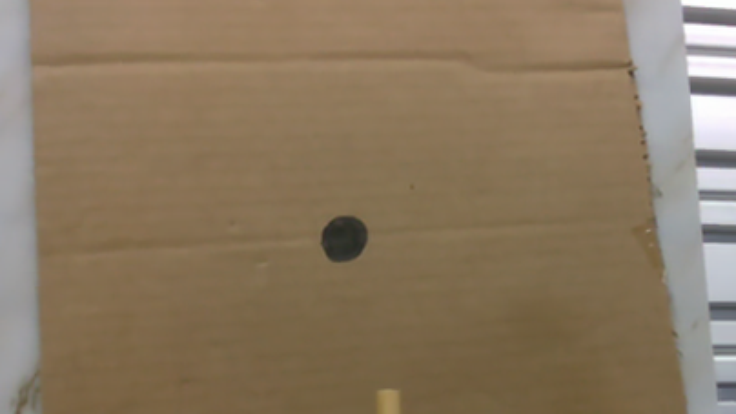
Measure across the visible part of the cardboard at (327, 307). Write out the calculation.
Actual span ≈ 28.7 cm
Edges: (43, 308), (668, 306)
Apparent span = √((668 − 43)² + (308 − 306)²) = 625 px
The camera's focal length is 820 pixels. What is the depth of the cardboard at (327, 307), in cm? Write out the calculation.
Distance = focal length × actual span / apparent span = 820 × 28.7 / 625 = 37.7 cm
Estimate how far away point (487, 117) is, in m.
0.400
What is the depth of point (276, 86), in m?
0.386
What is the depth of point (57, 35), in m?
0.375
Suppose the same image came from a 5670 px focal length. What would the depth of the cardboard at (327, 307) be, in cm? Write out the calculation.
Distance = focal length × actual span / apparent span = 5670 × 28.7 / 625 = 260.4 cm
